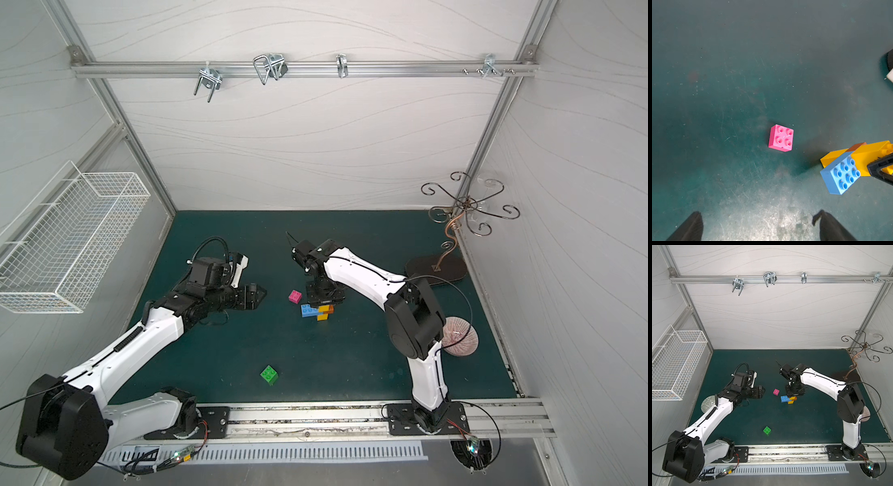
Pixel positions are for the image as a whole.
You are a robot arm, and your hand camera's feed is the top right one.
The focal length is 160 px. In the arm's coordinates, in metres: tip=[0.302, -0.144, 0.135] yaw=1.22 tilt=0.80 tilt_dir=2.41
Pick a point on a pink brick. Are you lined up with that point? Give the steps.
Pink brick: at (780, 137)
Spot straight below the gripper: (727, 200)
Gap right in the picture: about 0.071 m
Gap up in the picture: about 0.080 m
Picture right, in the arm's axes = (cos(yaw), sin(yaw)) = (cos(1.22), sin(1.22)) = (0.344, 0.939)
Picture up, in the arm's axes = (-sin(yaw), cos(yaw)) = (-0.939, 0.344)
Move = gap right * picture right + gap up * picture up = 0.071 * (0.344, 0.939) + 0.080 * (-0.939, 0.344) = (-0.051, 0.094) m
Goal = tip + move = (0.302, -0.144) + (-0.051, 0.094) = (0.251, -0.050) m
Length of the move = sqrt((-0.051)^2 + 0.094^2) = 0.107 m
Lined up (within 0.02 m)? 0.107 >= 0.02, so no
